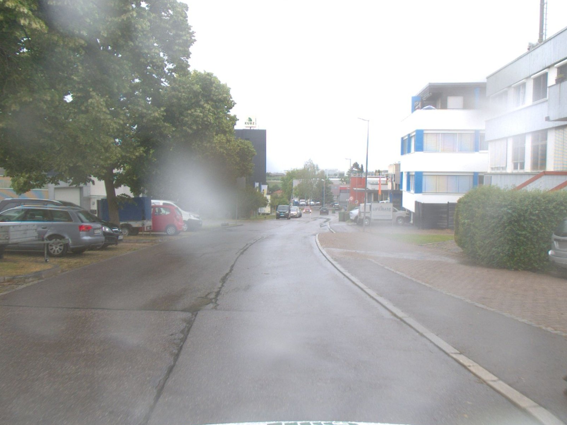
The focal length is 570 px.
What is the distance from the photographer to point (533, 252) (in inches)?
607

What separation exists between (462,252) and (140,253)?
1092cm

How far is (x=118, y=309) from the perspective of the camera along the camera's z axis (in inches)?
354

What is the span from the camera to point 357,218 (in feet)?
166

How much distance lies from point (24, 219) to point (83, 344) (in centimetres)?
1182

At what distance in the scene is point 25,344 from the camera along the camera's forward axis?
21.2ft

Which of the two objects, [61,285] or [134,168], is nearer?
[61,285]

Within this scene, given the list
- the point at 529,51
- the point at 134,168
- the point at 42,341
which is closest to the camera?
the point at 529,51

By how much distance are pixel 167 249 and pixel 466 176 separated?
104ft

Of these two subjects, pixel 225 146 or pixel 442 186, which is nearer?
pixel 225 146

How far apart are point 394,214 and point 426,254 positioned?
93.2 feet

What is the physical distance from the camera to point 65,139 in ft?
47.2

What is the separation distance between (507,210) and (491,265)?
1.71 metres

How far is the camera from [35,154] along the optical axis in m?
12.7

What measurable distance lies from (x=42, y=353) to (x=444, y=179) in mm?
43296

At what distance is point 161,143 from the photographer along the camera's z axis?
28060 millimetres

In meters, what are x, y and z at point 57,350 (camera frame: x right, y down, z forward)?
(-2.45, 1.42, 6.19)

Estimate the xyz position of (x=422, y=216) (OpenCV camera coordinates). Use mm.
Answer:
(10389, 253, 42812)

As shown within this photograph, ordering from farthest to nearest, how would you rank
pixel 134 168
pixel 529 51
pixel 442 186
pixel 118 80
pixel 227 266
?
pixel 442 186
pixel 134 168
pixel 227 266
pixel 118 80
pixel 529 51

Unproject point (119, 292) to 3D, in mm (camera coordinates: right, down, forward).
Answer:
(-3034, 1404, 10638)

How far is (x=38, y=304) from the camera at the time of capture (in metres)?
9.05

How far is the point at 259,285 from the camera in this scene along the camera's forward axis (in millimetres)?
11846

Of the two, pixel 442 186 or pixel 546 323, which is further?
pixel 442 186
